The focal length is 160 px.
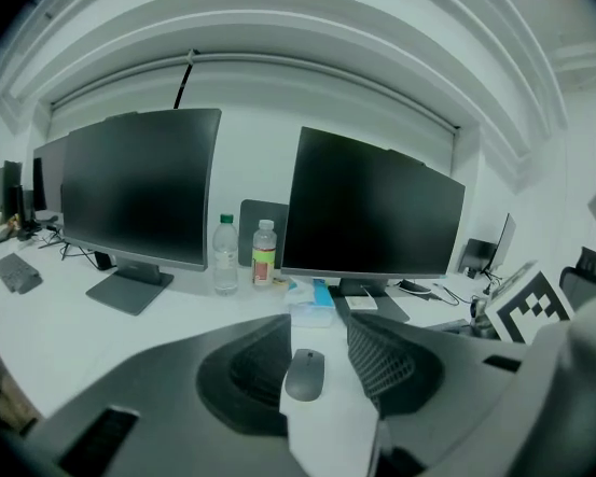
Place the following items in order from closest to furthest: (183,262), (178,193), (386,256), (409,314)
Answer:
(178,193) → (183,262) → (386,256) → (409,314)

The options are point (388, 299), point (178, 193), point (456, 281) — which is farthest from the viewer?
point (456, 281)

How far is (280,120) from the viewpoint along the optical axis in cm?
69.7

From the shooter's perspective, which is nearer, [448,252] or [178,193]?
[178,193]

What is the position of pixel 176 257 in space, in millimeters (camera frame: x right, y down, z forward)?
(-254, 40, 302)

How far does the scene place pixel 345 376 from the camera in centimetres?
23.5

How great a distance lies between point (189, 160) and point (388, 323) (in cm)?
36.9

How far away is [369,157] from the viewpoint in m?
0.32

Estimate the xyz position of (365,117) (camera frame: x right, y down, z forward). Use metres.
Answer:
(0.354, -0.662, 0.714)

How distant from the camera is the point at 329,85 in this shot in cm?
65.5

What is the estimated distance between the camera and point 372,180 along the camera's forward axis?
1.085ft

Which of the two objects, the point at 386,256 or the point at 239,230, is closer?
the point at 386,256

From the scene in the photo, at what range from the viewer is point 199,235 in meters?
0.30

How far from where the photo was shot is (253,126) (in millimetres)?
695

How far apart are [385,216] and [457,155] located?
1.11 meters

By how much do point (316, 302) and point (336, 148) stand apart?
1.124 ft

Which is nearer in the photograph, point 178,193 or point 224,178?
point 178,193

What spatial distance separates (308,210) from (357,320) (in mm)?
272

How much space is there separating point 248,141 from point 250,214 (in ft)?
1.45

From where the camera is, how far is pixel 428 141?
2.491 ft

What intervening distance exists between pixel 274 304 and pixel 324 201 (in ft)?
0.97

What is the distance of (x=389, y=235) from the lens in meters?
0.36

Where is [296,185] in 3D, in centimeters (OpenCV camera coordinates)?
(-0.3, -10.8, 32.3)
